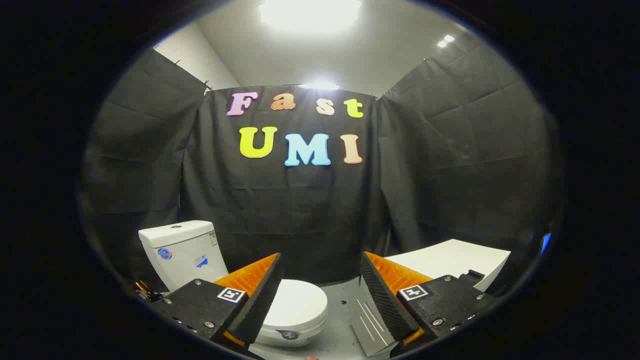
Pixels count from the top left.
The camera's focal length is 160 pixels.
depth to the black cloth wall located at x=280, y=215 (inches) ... 45.7
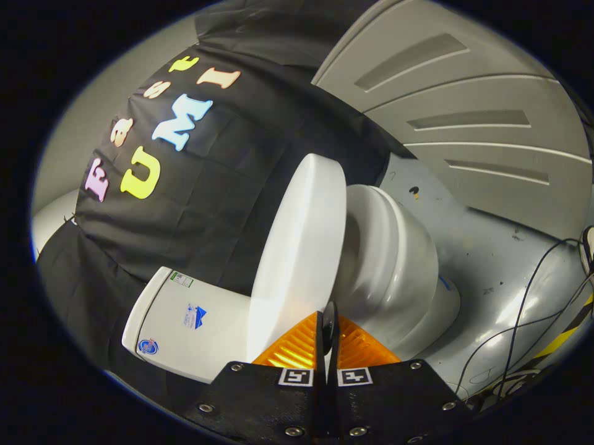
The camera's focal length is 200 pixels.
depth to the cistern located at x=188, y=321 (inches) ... 14.3
